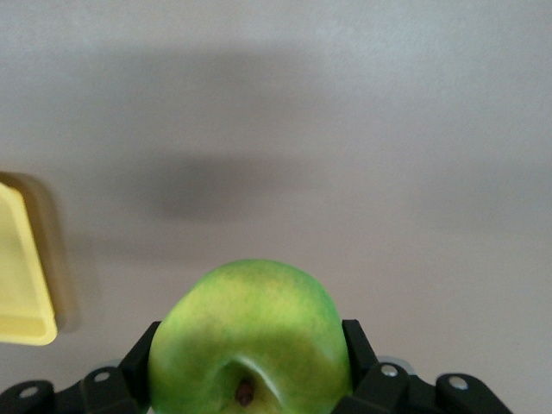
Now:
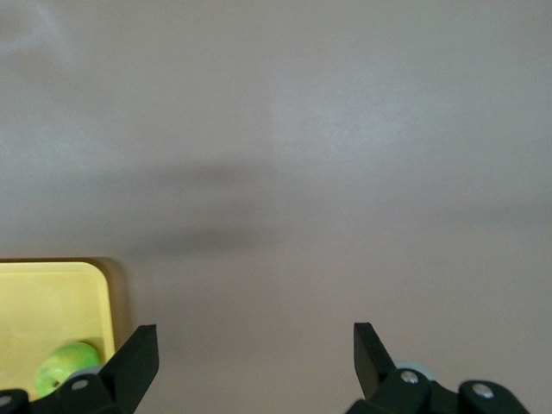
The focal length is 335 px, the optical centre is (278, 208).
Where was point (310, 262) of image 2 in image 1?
[279, 207]
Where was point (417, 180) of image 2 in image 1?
[439, 115]
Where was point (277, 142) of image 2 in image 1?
[247, 36]
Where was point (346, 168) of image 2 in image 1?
[342, 86]
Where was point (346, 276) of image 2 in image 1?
[323, 229]
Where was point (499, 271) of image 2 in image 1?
[519, 245]
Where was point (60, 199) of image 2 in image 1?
out of view
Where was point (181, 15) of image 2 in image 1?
out of view
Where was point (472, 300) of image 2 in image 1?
[474, 274]
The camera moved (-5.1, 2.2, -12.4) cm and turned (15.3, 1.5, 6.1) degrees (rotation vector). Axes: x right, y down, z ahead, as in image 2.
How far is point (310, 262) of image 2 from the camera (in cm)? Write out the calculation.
Match in image 1: (279, 207)
Lens distortion: small
Corrected for the turn = (279, 207) rotated by (-15.3, -1.5, -6.1) degrees = (275, 299)
Parallax in y = 299 - 262 = 37 px
Pixels from centre = 299 - 208 = 91 px
Depth = (focal length * move down - pixels from centre * move ahead) / parallax = (335 * 2.2 - 91 * (-12.4)) / 37 = (737 - (-1128.4)) / 37 = 1865.4 / 37 = 50.4 cm
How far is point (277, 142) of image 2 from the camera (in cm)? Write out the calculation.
Match in image 1: (247, 36)
Lens distortion: small
Corrected for the turn = (247, 36) rotated by (-15.3, -1.5, -6.1) degrees = (229, 141)
Parallax in x = 229 - 277 = -48 px
Pixels from centre = 229 - 278 = -49 px
Depth = (focal length * move right - pixels from centre * move ahead) / parallax = (335 * (-5.1) - (-49) * (-12.4)) / (-48) = (-1708.5 - 607.6) / (-48) = -2316.1 / (-48) = 48.3 cm
